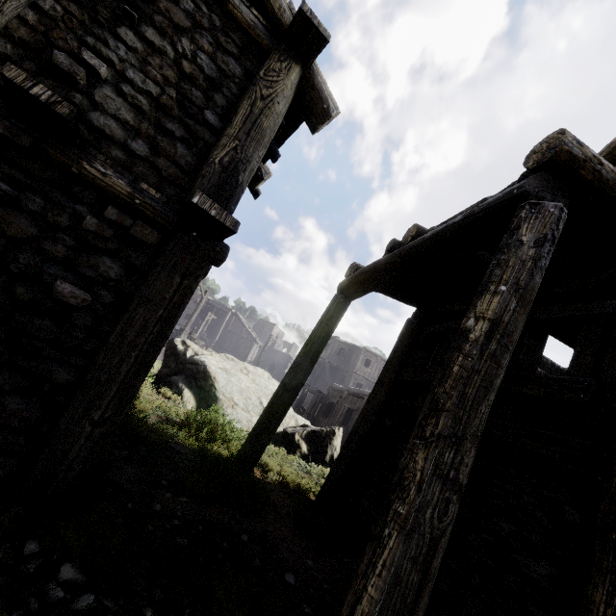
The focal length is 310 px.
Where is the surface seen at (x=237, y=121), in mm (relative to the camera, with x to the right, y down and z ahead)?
(-856, -2253, 3727)

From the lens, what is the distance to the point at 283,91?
407 centimetres

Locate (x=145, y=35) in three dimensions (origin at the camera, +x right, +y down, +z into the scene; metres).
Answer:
(-1.76, -2.97, 3.35)

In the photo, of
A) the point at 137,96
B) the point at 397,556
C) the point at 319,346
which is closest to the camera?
the point at 397,556

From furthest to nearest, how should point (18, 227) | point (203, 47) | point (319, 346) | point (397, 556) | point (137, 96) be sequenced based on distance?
point (319, 346), point (203, 47), point (137, 96), point (18, 227), point (397, 556)

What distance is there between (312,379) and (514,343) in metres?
36.3

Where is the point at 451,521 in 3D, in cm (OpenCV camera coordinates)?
(93, 138, 200)

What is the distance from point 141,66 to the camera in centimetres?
331

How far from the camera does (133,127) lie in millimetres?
3246

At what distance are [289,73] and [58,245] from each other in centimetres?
352

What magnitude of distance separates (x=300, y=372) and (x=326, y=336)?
0.96 metres

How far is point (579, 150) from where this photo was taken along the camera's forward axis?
116 inches

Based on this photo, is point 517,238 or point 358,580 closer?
point 358,580

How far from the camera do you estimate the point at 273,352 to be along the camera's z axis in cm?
6162

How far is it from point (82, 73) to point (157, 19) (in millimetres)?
1181

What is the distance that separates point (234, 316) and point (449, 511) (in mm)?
48956

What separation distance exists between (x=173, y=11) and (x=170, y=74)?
78 centimetres

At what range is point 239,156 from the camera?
12.0 feet

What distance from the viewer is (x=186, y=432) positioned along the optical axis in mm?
6805

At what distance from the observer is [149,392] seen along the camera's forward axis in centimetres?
911

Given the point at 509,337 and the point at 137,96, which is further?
the point at 137,96

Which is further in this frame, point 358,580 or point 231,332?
point 231,332

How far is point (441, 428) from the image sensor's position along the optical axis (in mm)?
2162
